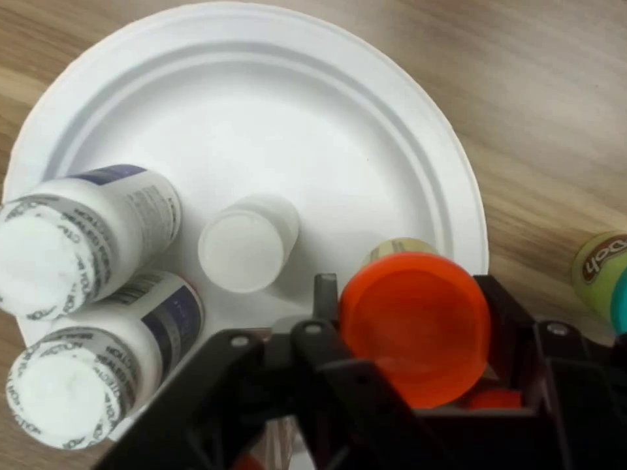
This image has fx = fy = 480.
Operator: Camera distance of the short plain white bottle at (249, 245)?
[a] 17.2 cm
[b] 9.5 cm
Robot: [a] 17.2 cm
Operator: Distance from camera: which is greater, the orange lid at (415, 320) or pixel (204, 299)?
[a] the orange lid at (415, 320)
[b] pixel (204, 299)
Robot: [b] pixel (204, 299)
Operator: Give me the range from the camera to pixel (52, 408).
[a] 16.0 cm
[b] 31.1 cm
Robot: [a] 16.0 cm
Operator: Range to pixel (405, 343)?
[a] 3.2 cm
[b] 15.4 cm
[c] 1.5 cm
[d] 7.1 cm
Robot: [b] 15.4 cm
Operator: Tell me how far into the scene pixel (623, 47) sits, measured from the camera.
[a] 20.1 cm
[b] 29.3 cm
Robot: [a] 20.1 cm
Operator: What distance separates pixel (516, 105) from the camera?
[a] 5.6 cm
[b] 20.9 cm
[c] 2.9 cm
[d] 10.8 cm
Robot: [b] 20.9 cm
Operator: What's the camera's distance to pixel (492, 143)?
[a] 21.3 cm
[b] 32.0 cm
Robot: [a] 21.3 cm
